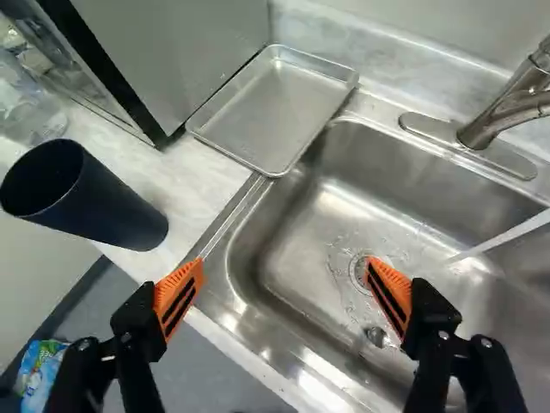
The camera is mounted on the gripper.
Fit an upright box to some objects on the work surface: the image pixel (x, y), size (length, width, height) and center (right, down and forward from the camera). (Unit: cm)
- metal baking tray: [265, 117]; [32.3, 23.0, 1.7]; [0.3, -22.3, 44.6] cm

